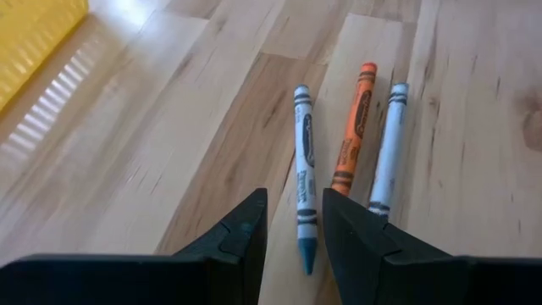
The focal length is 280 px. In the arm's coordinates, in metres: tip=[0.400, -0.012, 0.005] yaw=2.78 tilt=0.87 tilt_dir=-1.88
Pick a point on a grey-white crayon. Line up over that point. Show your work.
Grey-white crayon: pixel (307, 231)
Where the gripper would land: (297, 211)
Error right in the image ≈ 0.004 m
Error up in the image ≈ -0.009 m
Image right, in the arm's axes = (cos(yaw), sin(yaw)) = (cos(2.78), sin(2.78)) = (-0.935, 0.354)
Image up, in the arm's axes = (-sin(yaw), cos(yaw)) = (-0.354, -0.935)
Move = error right × image right + error up × image up = 0.004 × (-0.935, 0.354) + (-0.009) × (-0.354, -0.935) = (-0.001, 0.010) m
New position = tip + move = (0.400, -0.012) + (-0.001, 0.010) = (0.399, -0.002) m
Length of the move = √((-0.001)² + 0.010²) = 0.010 m
Lined up before moving (within 0.02 m)? 0.010 < 0.02, so yes
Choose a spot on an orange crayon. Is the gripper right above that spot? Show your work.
Orange crayon: pixel (345, 169)
Where the gripper would land: (297, 211)
Error right in the image ≈ 0.022 m
Error up in the image ≈ 0.017 m
Image right, in the arm's axes = (cos(yaw), sin(yaw)) = (cos(2.78), sin(2.78)) = (-0.935, 0.354)
Image up, in the arm's axes = (-sin(yaw), cos(yaw)) = (-0.354, -0.935)
Move = error right × image right + error up × image up = 0.022 × (-0.935, 0.354) + 0.017 × (-0.354, -0.935) = (-0.027, -0.008) m
New position = tip + move = (0.400, -0.012) + (-0.027, -0.008) = (0.373, -0.020) m
Length of the move = √((-0.027)² + (-0.008)²) = 0.028 m
Lined up (within 0.02 m)? 0.028 ≥ 0.02, so no
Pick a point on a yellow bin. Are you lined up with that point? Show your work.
Yellow bin: pixel (38, 21)
Where the gripper would land: (297, 211)
Error right in the image ≈ -0.151 m
Error up in the image ≈ 0.113 m
Image right, in the arm's axes = (cos(yaw), sin(yaw)) = (cos(2.78), sin(2.78)) = (-0.935, 0.354)
Image up, in the arm's axes = (-sin(yaw), cos(yaw)) = (-0.354, -0.935)
Move = error right × image right + error up × image up = -0.151 × (-0.935, 0.354) + 0.113 × (-0.354, -0.935) = (0.101, -0.159) m
New position = tip + move = (0.400, -0.012) + (0.101, -0.159) = (0.501, -0.171) m
Length of the move = √(0.101² + (-0.159)²) = 0.188 m
Lined up (within 0.02 m)? 0.188 ≥ 0.02, so no
